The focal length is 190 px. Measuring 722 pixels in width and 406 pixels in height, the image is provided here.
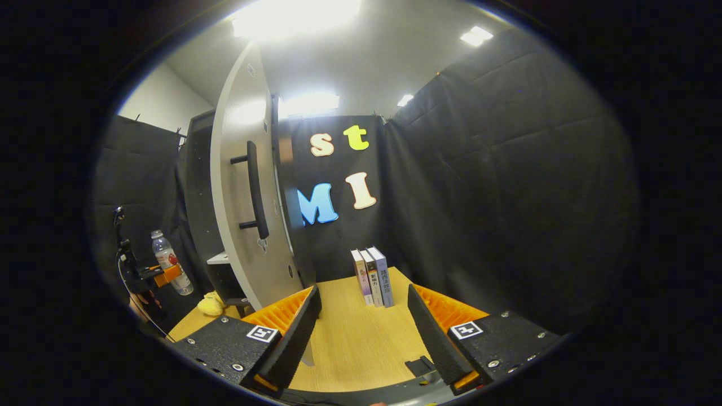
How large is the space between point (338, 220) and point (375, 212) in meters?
0.272

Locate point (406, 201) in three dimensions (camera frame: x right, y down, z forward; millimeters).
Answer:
(309, -49, 1214)

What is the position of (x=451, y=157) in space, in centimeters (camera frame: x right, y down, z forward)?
(45.9, -29.2, 81.2)

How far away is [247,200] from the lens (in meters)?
0.236

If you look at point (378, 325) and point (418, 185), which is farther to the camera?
point (418, 185)

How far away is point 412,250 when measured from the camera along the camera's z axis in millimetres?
1143

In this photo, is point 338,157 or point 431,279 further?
point 338,157

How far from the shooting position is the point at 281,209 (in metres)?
0.501

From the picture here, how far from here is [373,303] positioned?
2.036ft

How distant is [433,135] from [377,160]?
1.848 feet

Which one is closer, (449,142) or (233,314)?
(233,314)

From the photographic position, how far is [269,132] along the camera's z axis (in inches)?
17.72

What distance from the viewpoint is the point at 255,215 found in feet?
0.610

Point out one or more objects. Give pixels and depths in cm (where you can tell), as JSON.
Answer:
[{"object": "open cabinet door", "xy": [240, 209], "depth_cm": 20.2}, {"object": "bottle", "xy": [163, 250]}, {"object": "tabletop", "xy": [349, 343], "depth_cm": 39.7}]

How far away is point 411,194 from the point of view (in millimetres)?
1175

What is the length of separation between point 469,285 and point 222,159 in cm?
105.9

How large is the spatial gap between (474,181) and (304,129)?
1324 mm

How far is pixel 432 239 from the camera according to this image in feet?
3.313
